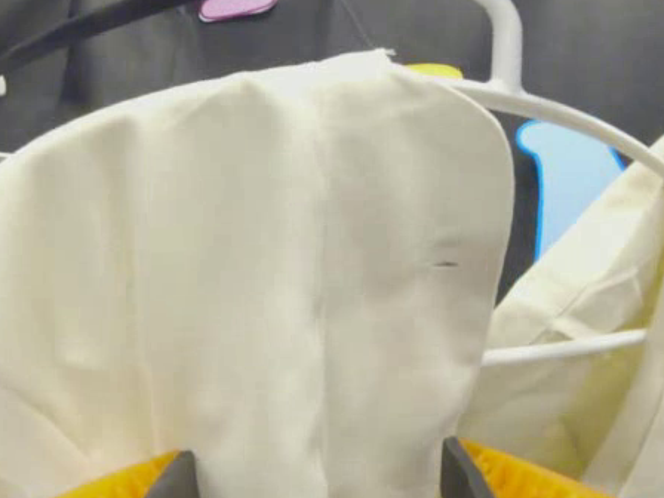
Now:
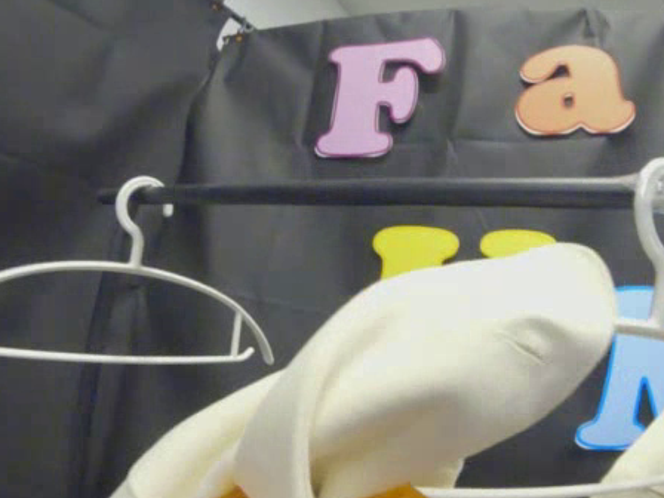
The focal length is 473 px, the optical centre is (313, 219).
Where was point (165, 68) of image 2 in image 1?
out of view
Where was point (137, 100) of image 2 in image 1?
[13, 7]
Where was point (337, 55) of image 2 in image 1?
out of view
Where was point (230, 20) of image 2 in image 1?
out of view
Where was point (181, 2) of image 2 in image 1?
out of view
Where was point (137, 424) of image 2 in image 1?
hidden
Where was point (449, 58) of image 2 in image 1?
out of view
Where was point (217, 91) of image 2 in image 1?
out of view
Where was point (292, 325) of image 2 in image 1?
hidden
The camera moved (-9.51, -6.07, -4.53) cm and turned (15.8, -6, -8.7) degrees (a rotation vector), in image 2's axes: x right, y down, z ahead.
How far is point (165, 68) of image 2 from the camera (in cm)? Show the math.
Same point in image 1: out of view, so can't triangulate
Depth by eye ≈ 119.1 cm
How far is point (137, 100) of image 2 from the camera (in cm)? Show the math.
Same point in image 1: (13, 7)
Lens distortion: too large to triangulate
Depth by eye ≈ 111.0 cm
